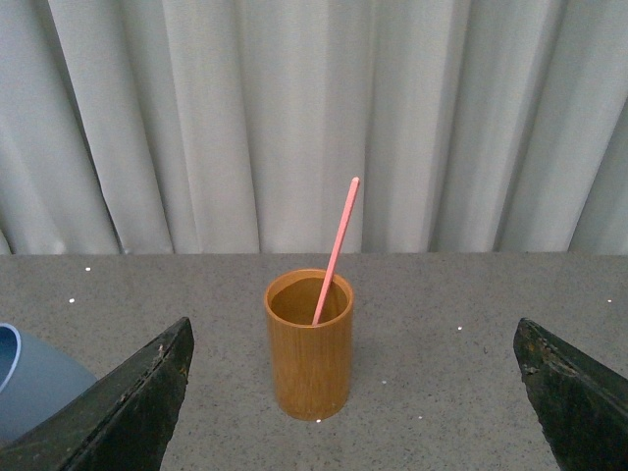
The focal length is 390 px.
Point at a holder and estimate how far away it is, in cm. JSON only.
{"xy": [309, 368], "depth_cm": 34.3}
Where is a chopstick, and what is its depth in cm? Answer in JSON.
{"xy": [336, 250], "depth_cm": 36.8}
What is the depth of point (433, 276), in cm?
59.0
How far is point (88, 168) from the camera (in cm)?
57.5
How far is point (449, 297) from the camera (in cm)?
54.4
